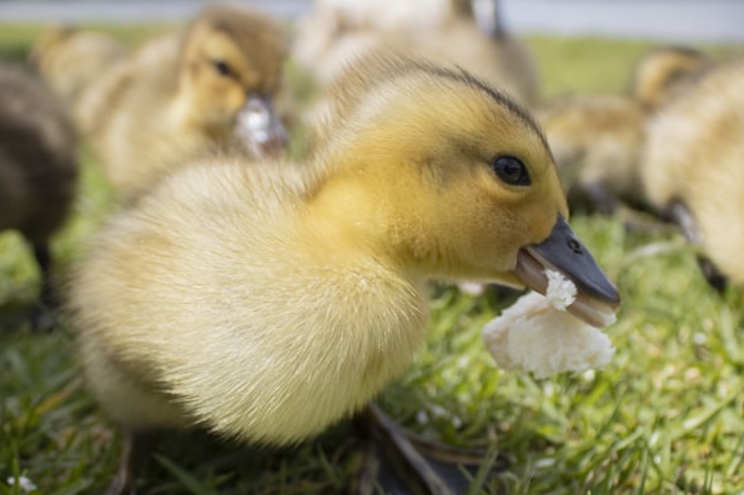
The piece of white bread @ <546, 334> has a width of 0.027 m.
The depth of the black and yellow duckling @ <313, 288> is 0.206 m.
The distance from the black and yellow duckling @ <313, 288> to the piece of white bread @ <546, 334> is 0.051 m.
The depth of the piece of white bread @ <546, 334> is 0.225 m.
